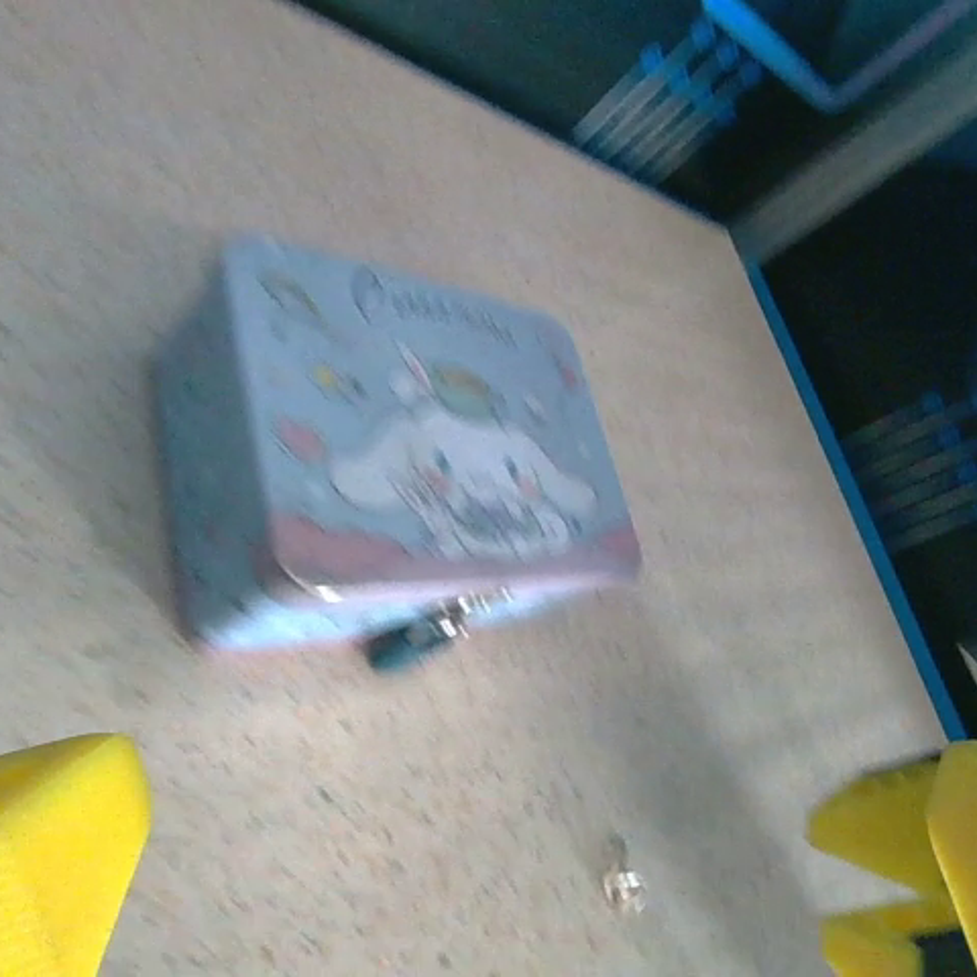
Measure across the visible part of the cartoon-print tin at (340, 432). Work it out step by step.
Actual span ≈ 17.9 cm
Edges: (164, 453), (591, 403)
Span in the image = √((591 − 164)² + (453 − 403)²) = 430 px
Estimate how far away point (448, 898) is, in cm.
29.6
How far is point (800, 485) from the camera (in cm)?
68.0
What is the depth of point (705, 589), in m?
0.51
